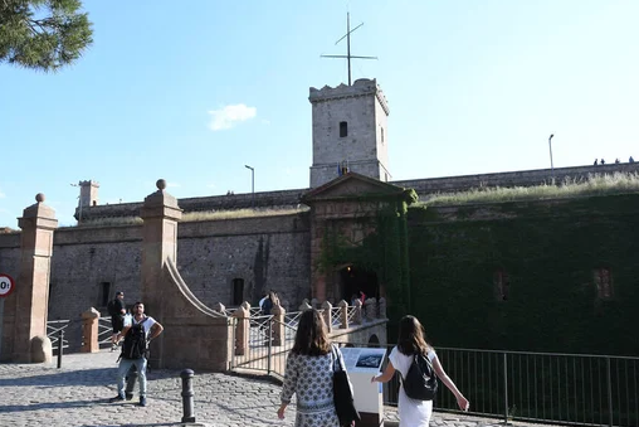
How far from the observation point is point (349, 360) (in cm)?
867

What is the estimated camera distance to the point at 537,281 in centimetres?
2204

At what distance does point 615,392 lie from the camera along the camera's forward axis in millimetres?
19302

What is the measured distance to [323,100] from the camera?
39232 millimetres

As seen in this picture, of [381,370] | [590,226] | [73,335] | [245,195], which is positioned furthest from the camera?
[245,195]

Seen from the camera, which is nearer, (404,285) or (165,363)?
(165,363)

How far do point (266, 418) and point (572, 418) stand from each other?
46.7ft

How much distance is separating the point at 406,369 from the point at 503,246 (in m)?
18.5

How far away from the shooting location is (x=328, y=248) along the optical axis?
2461 cm

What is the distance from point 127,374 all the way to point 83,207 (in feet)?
110

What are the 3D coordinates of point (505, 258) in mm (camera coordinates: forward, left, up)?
(22680, -7509, -1835)

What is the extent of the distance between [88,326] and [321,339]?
534 inches

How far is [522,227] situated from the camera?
22695 mm

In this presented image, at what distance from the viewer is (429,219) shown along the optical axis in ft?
78.9

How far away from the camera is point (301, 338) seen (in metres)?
5.09

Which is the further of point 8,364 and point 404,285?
point 404,285

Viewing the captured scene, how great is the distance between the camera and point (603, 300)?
21100mm

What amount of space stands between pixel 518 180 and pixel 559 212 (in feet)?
22.3

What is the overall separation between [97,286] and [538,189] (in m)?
22.1

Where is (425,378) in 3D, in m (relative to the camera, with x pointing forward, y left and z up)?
(5.41, -1.03, -1.60)

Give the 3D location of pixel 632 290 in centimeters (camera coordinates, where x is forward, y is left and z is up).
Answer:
(2082, -1154, -284)

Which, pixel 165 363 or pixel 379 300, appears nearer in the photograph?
pixel 165 363

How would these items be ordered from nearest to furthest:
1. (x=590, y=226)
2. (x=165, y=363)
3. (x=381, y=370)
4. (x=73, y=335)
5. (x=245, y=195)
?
(x=381, y=370) → (x=165, y=363) → (x=590, y=226) → (x=73, y=335) → (x=245, y=195)
